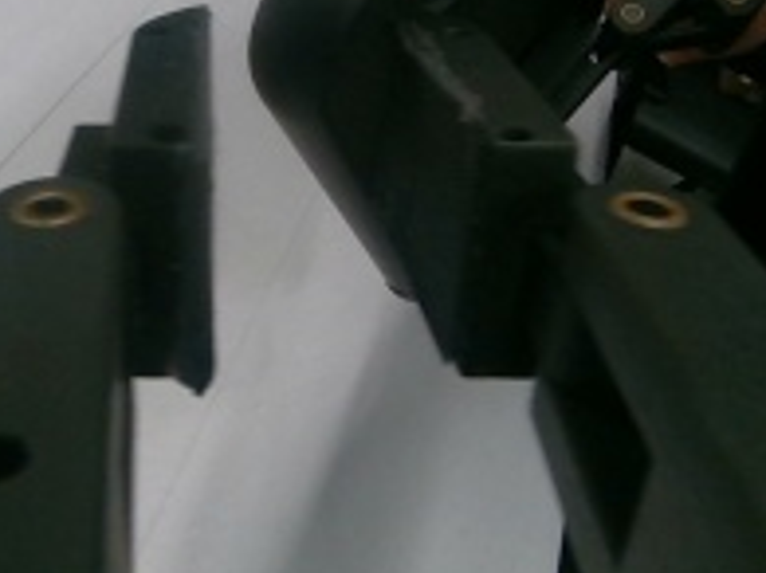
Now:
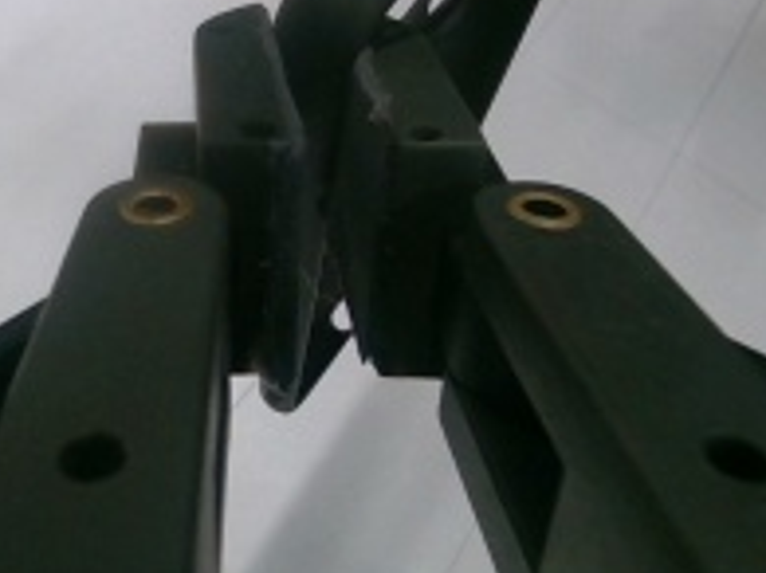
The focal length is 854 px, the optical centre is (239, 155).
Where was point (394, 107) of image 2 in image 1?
on the gripper
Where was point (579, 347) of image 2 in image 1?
on the gripper
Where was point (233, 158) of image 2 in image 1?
on the gripper
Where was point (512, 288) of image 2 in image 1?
on the gripper
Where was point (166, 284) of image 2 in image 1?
on the gripper
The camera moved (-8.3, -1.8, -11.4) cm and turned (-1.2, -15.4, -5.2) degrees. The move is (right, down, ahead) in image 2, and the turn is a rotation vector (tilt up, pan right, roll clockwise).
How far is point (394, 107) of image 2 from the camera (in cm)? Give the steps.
Same point in image 1: it moves with the camera, so can't triangulate
Depth by eye: about 9.1 cm
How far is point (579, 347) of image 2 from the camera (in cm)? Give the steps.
Same point in image 1: it moves with the camera, so can't triangulate
Depth by eye: about 6.2 cm
